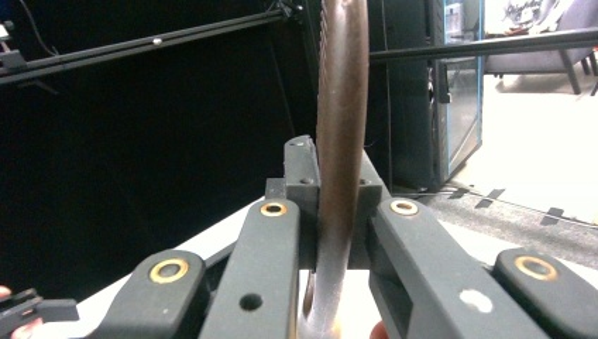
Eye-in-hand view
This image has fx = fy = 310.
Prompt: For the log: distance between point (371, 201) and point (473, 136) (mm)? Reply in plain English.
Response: I get 2133 mm.

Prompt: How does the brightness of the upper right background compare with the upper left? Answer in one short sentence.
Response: The upper right is brightly lit while the upper left is very dark.

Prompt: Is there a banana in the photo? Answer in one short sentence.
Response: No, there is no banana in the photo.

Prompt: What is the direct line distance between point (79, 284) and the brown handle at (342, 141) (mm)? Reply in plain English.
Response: About 1362 mm apart.

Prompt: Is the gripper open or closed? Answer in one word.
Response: Closed

